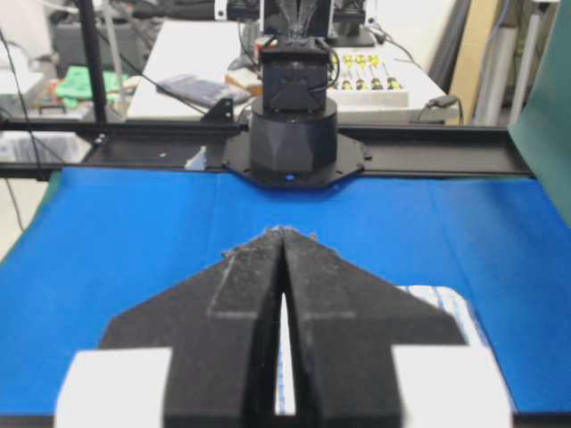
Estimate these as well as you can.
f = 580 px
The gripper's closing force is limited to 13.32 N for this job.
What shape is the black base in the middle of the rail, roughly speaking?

Cylindrical

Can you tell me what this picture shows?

A dark gripper reaches over a blue surface with a striped white cloth-like item on it, while a black robot base stands on a black rail in front of a cluttered workbench.

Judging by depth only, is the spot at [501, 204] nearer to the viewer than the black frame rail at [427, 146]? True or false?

true

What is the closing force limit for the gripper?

13.32 N

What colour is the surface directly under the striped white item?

Blue

